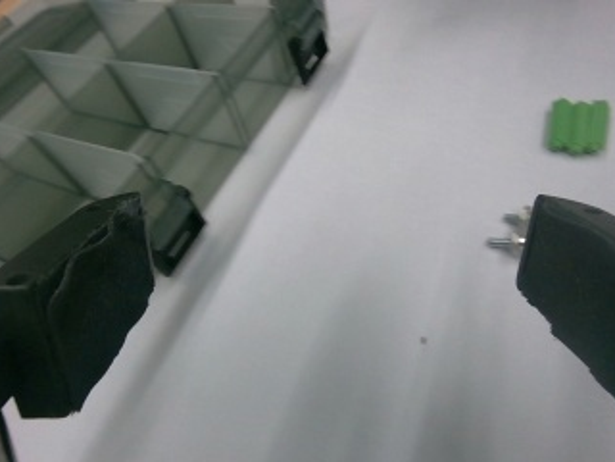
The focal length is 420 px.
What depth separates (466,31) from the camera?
0.22m

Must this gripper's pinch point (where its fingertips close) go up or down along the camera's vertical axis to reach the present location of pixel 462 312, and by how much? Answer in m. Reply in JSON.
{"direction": "down", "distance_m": 0.031}

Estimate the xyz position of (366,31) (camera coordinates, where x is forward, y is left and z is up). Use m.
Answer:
(0.236, -0.033, 0.113)

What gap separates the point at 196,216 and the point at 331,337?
0.07m

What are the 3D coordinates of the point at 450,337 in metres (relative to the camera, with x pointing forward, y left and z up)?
(0.131, -0.045, -0.033)

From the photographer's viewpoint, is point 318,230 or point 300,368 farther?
point 318,230

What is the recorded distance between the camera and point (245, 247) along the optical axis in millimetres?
166

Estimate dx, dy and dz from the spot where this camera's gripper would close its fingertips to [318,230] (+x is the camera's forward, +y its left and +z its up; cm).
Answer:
(5.6, 0.0, -0.4)

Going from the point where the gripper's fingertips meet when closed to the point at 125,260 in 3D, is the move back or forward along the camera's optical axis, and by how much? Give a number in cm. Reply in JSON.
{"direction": "back", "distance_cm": 2.3}

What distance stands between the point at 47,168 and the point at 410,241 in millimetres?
154

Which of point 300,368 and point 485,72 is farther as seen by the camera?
point 485,72

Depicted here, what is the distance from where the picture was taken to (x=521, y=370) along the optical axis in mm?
122

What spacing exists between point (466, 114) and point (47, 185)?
0.621ft

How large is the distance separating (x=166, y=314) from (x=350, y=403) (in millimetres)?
75

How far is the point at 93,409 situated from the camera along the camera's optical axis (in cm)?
14.0

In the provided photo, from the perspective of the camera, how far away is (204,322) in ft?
0.49

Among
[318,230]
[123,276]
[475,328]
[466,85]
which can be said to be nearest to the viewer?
[123,276]

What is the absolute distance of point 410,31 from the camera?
0.746 feet

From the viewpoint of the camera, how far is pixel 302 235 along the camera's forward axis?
164 mm

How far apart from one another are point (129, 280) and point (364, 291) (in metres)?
0.08

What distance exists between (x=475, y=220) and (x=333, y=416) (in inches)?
3.35

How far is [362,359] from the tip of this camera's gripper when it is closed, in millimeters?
53

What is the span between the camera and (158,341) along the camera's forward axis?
0.15 meters

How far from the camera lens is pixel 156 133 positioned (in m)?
0.22

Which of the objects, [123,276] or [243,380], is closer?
[123,276]

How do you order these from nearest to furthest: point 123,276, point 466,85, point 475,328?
point 123,276 < point 475,328 < point 466,85

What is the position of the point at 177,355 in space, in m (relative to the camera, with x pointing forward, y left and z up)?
(0.145, 0.045, -0.043)
